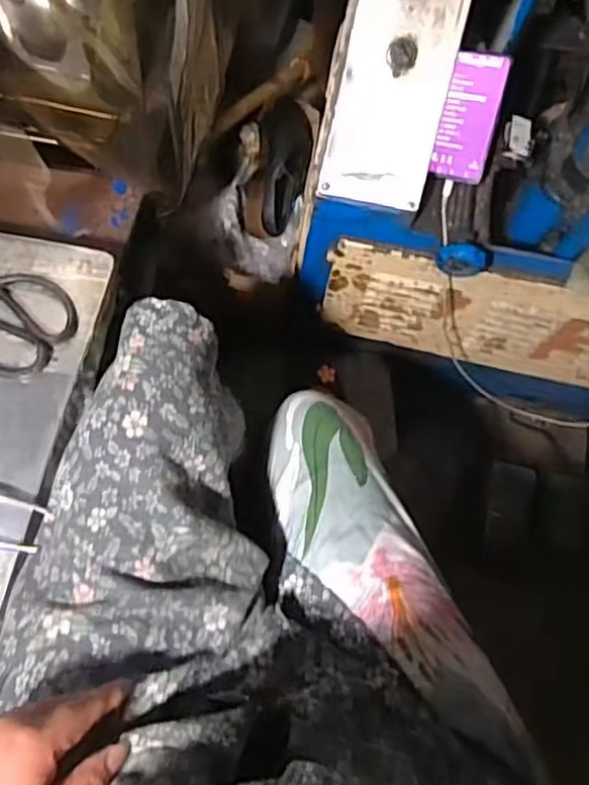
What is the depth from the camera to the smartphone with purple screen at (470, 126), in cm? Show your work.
Edges: (486, 52), (452, 181)
Real size parallel to the image plane ≈ 16.7 cm
Size in the image = √((486 − 452)² + (181 − 52)²) = 133 px
Focal length ≈ 690 px
Distance from the camera = focal length × real size ÷ size in the image = 690 × 16.7 ÷ 133 = 86.6 cm
